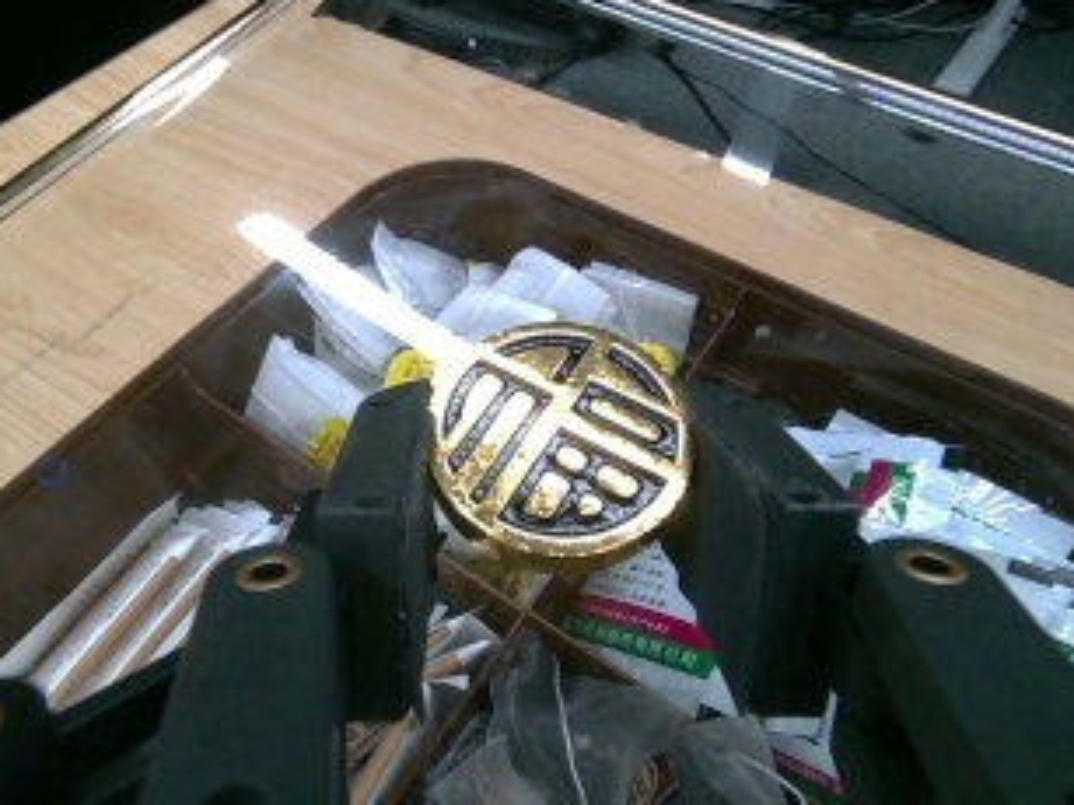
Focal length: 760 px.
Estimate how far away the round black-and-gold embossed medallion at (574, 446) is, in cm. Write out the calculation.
Physical size ≈ 3.0 cm
Edges: (439, 446), (690, 446)
Size in pixels = 690 − 439 = 251 px
Distance from the camera = focal length × physical size / size in pixels = 760 × 3.0 / 251 = 9.1 cm
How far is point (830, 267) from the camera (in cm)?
32.2
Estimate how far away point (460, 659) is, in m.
0.176
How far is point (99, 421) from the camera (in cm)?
21.0
